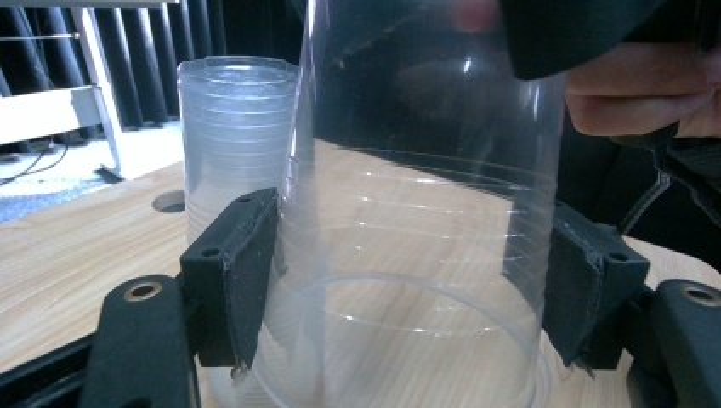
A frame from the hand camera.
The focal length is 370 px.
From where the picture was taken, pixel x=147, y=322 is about 2.3in away.
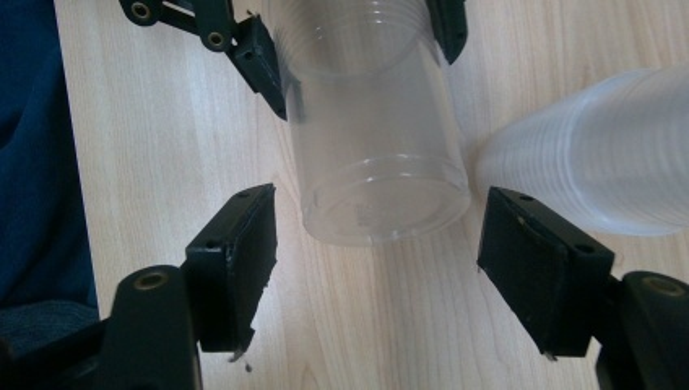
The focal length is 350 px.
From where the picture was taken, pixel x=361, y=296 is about 9.3in away.
